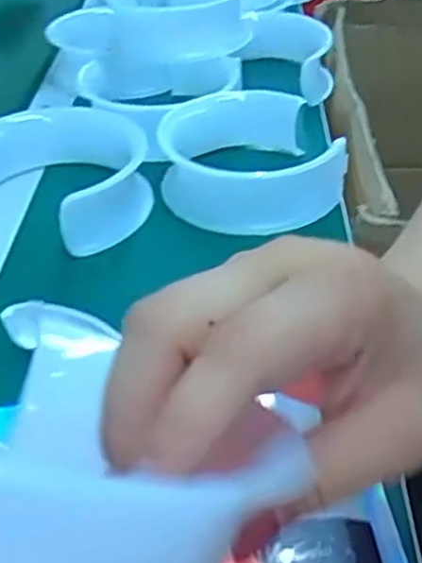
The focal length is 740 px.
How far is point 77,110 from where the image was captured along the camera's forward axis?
2.056ft

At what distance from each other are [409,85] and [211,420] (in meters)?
0.846

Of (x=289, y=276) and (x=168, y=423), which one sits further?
(x=289, y=276)

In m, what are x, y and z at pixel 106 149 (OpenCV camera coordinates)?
(-0.091, -0.115, 0.646)

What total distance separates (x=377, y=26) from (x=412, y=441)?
798 millimetres

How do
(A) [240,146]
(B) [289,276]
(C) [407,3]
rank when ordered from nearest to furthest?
(B) [289,276] → (A) [240,146] → (C) [407,3]

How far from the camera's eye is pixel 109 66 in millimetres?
700

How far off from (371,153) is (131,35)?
0.263m

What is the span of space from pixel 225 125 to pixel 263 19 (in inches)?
8.56

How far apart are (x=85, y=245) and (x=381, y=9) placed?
55.1cm

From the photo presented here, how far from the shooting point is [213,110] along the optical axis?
629mm

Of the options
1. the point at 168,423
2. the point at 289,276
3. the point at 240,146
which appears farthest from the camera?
the point at 240,146

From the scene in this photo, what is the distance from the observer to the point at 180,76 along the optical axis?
0.725 meters

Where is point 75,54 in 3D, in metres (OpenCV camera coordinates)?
(-0.136, -0.229, 0.747)

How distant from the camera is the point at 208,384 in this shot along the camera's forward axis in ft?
0.578

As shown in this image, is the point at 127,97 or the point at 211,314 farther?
the point at 127,97

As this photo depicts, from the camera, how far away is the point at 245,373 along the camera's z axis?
0.176 m

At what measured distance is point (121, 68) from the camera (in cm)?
70.2

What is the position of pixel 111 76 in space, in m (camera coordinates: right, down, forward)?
(-0.094, -0.196, 0.708)

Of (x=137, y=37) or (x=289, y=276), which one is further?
(x=137, y=37)

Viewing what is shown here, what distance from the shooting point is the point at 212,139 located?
25.43 inches

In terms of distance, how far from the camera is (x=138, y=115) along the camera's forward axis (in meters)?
0.622

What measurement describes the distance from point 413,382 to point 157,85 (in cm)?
58.8
